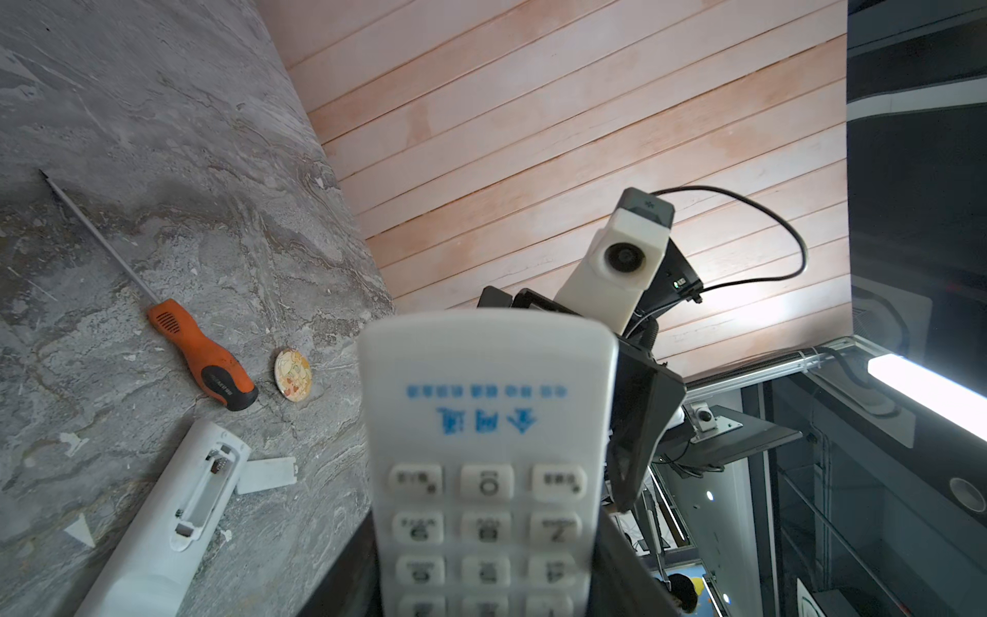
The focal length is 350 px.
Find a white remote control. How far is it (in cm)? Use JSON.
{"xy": [488, 386], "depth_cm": 6.7}
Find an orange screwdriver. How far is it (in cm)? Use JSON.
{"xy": [224, 382], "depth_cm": 29.1}
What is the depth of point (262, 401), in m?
0.349
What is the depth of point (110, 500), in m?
0.218
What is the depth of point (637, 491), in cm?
16.8
